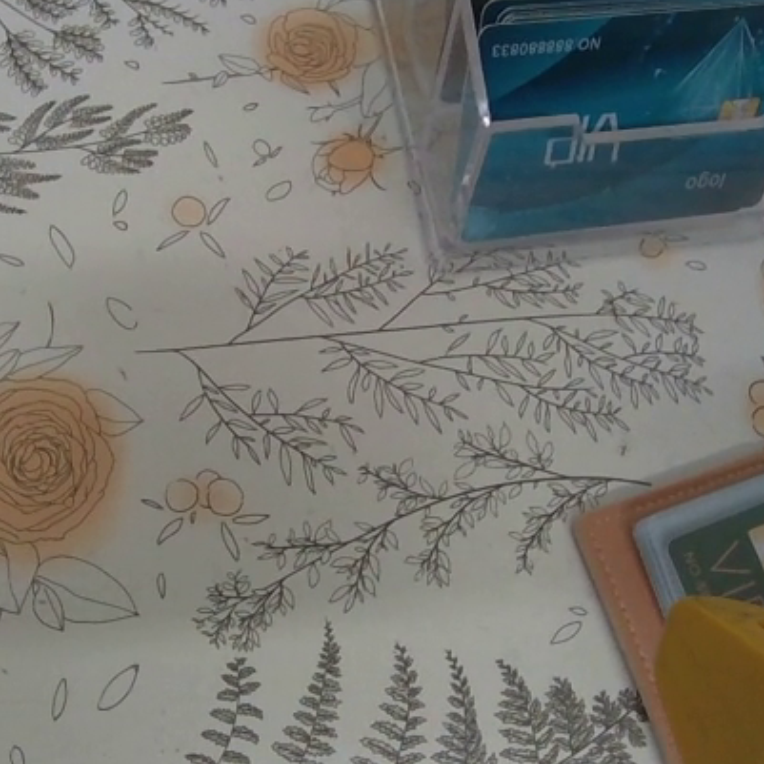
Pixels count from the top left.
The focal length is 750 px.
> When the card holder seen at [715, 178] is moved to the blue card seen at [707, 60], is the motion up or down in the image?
Up.
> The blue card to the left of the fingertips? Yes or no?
No.
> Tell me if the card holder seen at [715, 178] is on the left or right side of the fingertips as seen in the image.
Right.
